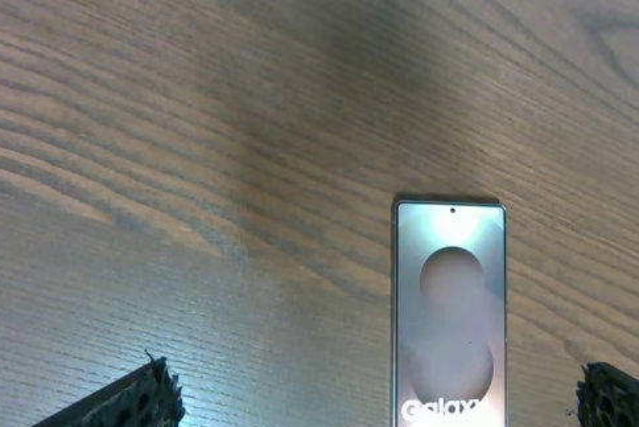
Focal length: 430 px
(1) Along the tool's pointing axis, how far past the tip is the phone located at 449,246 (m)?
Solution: About 0.172m along the axis.
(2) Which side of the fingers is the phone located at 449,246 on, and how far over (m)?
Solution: Roughly 0.052m to the right for the phone located at 449,246.
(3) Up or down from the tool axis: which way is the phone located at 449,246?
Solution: To aim directly at the phone located at 449,246, the end effector must shift, in its own frame, down.
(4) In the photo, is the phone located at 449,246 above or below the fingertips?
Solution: The phone located at 449,246 appears above the fingertips in the photo.
